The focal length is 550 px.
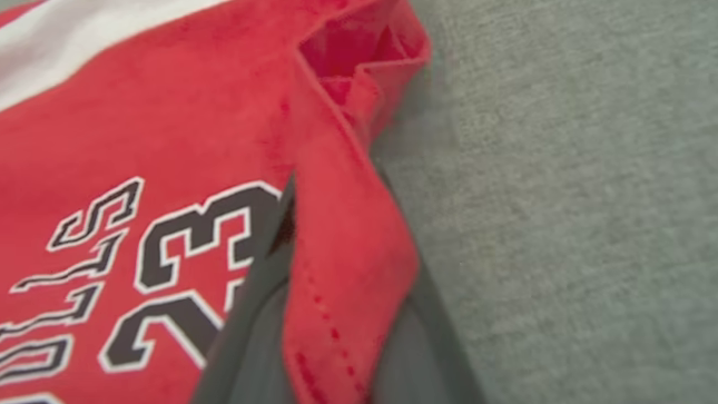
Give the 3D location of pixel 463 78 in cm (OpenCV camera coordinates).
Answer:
(2.4, -2.9, 12.7)

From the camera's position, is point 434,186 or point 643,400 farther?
point 434,186

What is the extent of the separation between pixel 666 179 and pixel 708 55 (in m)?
0.031

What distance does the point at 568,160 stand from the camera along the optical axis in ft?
0.366

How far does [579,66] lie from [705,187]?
0.035 meters

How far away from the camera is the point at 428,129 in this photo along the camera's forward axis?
0.124 meters

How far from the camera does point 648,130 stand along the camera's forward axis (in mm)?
110

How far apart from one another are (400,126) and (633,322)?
5.9cm

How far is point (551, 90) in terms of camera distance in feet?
0.392

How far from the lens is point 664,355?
94 millimetres

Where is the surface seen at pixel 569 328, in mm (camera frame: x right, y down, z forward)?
(35, 21, 99)

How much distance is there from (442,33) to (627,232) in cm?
6.3

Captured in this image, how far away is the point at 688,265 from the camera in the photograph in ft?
0.322

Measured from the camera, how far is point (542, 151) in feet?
0.373

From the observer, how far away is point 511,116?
119 millimetres

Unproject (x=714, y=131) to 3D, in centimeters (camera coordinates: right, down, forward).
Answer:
(6.7, -1.3, 10.6)

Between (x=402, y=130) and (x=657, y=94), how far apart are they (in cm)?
5.2

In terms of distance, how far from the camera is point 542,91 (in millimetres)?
120

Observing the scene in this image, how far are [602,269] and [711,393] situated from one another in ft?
0.076
